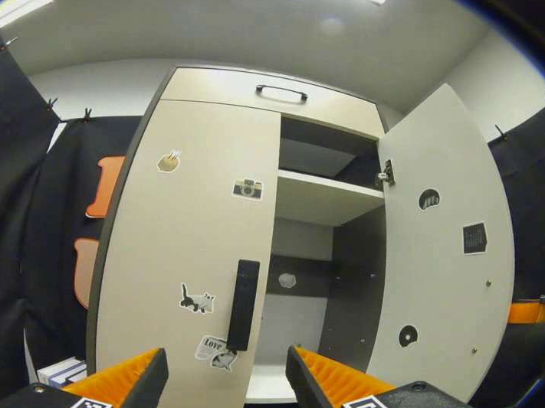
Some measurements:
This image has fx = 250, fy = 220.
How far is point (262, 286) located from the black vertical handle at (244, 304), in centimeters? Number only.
5.1

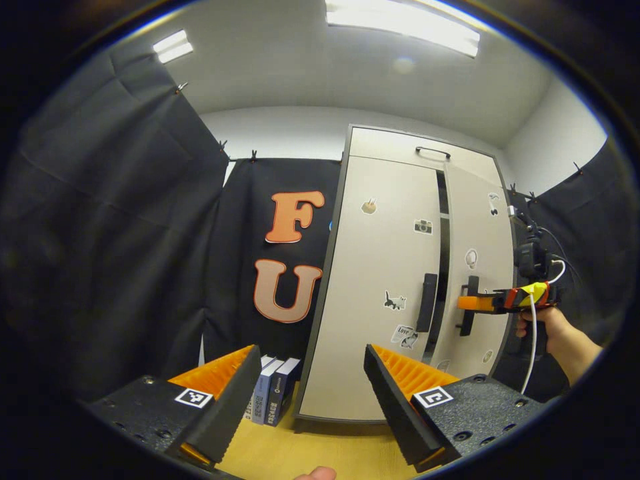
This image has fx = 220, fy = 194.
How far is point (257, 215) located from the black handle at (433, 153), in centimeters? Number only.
86.6

